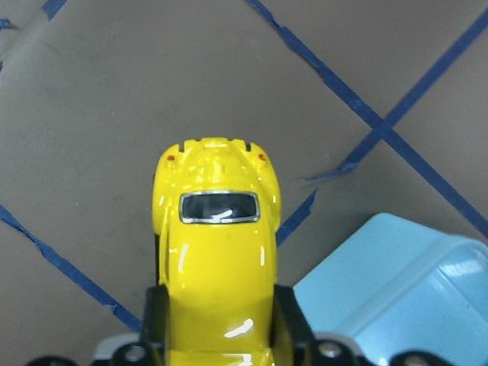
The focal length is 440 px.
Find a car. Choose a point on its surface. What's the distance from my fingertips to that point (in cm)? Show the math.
Where the fingertips would meet: pixel (220, 316), depth ≈ 16.0 cm
Car: pixel (217, 197), depth ≈ 15.0 cm
Forward = object depth - fingertip depth = 15.0 - 16.0 = -1.0 cm
Right of the fingertips ≈ -0.2 cm
Down from the fingertips ≈ -4.4 cm
Straight-line distance = sqrt(forward^2 + right^2 + down^2) = sqrt((-1.0)^2 + (-0.2)^2 + (-4.4)^2) = 4.5 cm
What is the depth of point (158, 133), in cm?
32.6
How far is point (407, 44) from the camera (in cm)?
31.5
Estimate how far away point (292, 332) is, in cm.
11.9
